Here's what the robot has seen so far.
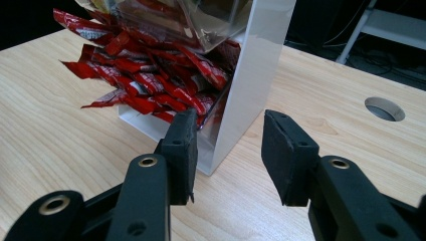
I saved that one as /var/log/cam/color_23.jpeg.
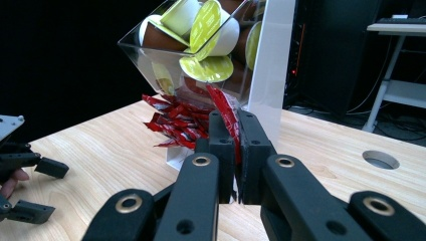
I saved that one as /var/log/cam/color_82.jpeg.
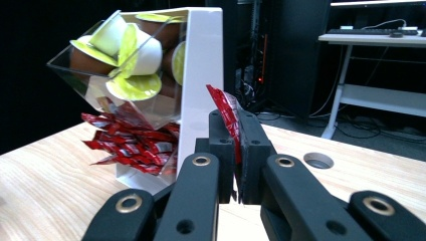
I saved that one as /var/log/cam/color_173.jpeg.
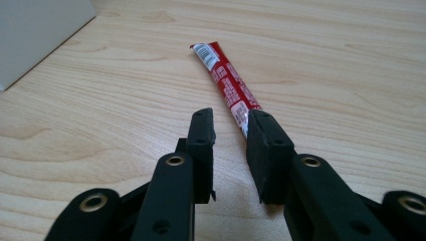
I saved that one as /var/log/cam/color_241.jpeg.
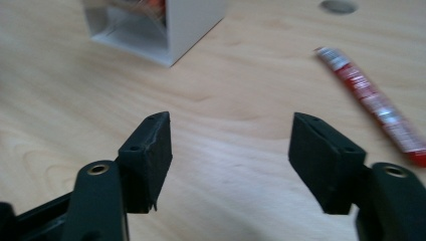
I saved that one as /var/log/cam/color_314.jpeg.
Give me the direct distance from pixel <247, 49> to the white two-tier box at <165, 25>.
9.9 centimetres.
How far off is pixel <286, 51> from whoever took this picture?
25.6 centimetres.
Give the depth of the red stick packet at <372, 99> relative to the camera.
18.9 centimetres.
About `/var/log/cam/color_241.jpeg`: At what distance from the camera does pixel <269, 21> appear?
23.1 centimetres.
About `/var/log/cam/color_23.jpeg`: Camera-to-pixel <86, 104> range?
28.0 centimetres.
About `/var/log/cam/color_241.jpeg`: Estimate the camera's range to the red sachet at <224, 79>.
16.3 centimetres.
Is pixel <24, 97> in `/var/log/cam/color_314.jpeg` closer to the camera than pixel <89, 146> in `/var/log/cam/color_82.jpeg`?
Yep.
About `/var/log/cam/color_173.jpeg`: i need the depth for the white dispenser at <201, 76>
27.4 centimetres.
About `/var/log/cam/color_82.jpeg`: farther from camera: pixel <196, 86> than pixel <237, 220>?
Nope.
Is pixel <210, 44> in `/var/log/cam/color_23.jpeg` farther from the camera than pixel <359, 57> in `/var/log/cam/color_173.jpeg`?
Nope.
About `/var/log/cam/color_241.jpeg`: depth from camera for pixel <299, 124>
15.2 centimetres.
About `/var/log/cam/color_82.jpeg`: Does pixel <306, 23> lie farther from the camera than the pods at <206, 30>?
Yep.
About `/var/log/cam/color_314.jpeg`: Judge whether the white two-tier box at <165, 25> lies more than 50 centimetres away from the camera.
Nope.
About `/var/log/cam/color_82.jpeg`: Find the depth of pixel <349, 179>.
31.8 centimetres.
